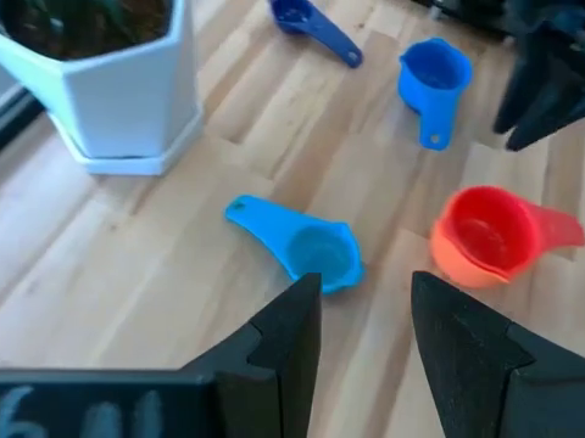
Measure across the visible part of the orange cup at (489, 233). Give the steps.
Actual size ≈ 10.6 cm
Endpoints: (435, 261), (543, 207)
Size in the image = sqrt((543 - 435)^2 + (261 - 207)^2) = 121 px
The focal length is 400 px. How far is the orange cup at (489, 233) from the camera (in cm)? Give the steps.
Distance = focal length * actual size / size in the image = 400 * 10.6 / 121 = 35.0 cm
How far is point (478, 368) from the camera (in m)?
0.068
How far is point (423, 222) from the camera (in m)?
0.391
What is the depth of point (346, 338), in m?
0.329
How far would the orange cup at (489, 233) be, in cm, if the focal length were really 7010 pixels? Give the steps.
Distance = focal length * actual size / size in the image = 7010 * 10.6 / 121 = 614.1 cm
